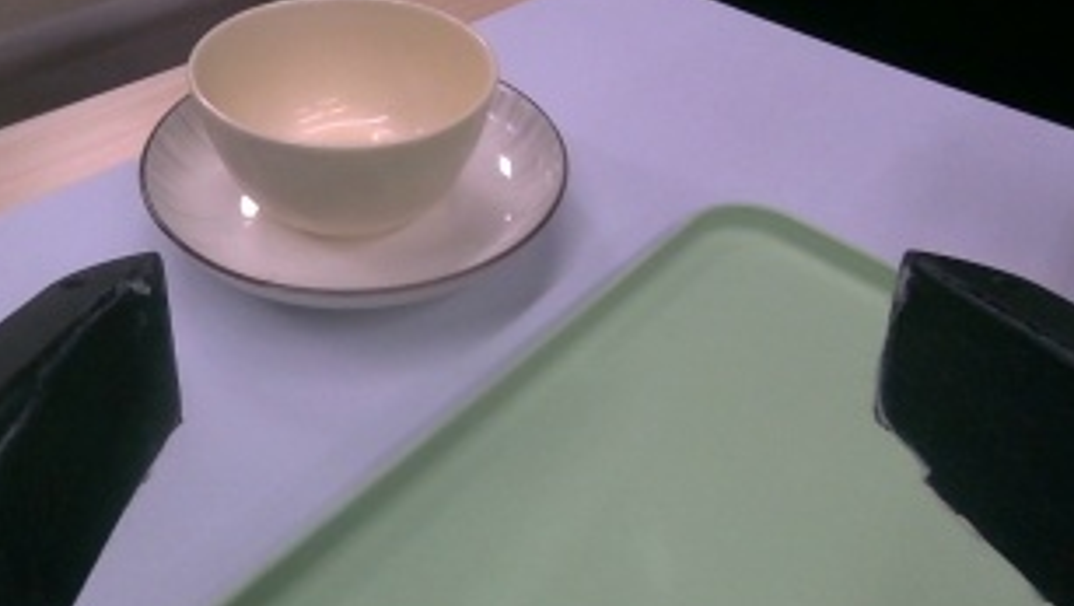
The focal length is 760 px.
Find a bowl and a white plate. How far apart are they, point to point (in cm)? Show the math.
Bowl: pixel (341, 82), depth ≈ 35.9 cm
White plate: pixel (495, 208), depth ≈ 33.6 cm
Offset in the image plane ≈ 9.3 cm
Depth offset = 35.9 − 33.6 = 2.3 cm
Total distance = √(offset in the image plane² + depth offset²) = √(9.3² + 2.3²) = 9.6 cm
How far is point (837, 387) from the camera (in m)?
0.278
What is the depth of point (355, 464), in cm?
24.7
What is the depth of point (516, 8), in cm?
50.8
